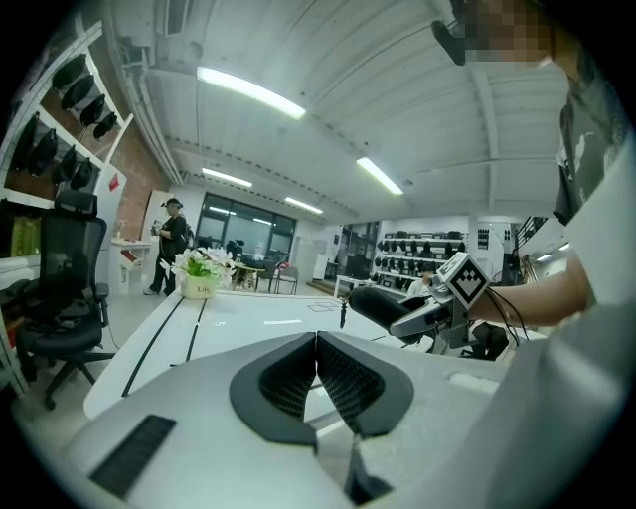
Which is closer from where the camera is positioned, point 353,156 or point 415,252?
point 353,156

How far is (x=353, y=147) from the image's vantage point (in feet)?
6.72

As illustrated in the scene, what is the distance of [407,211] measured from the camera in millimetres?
3667

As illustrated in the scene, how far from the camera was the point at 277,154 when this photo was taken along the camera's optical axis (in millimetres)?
2563

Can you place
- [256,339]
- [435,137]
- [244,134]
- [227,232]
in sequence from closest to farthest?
[256,339] < [435,137] < [244,134] < [227,232]

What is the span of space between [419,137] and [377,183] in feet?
4.73

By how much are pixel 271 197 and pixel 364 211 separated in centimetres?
309.2

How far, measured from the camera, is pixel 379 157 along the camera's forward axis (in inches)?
84.70

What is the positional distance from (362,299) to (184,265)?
0.54 meters

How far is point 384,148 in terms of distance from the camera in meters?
1.92

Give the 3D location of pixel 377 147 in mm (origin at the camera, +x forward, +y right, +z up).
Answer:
(1942, 925, 1677)

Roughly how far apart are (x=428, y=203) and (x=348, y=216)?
2.42 m

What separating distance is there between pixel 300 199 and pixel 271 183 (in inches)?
39.58

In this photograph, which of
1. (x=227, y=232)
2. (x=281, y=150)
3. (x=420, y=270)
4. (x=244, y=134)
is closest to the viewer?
(x=244, y=134)

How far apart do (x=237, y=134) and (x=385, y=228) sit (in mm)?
4970

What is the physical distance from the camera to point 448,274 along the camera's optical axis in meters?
0.19

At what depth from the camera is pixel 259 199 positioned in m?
4.67

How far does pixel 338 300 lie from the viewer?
835mm

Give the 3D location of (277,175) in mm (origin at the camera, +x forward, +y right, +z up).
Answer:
(3353, -969, 1965)

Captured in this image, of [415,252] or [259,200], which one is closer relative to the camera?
[415,252]

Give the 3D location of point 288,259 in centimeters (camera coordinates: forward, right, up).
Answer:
(513.2, -99.4, -15.1)

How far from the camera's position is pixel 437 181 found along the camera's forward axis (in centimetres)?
221.0

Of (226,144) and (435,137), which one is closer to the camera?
(435,137)
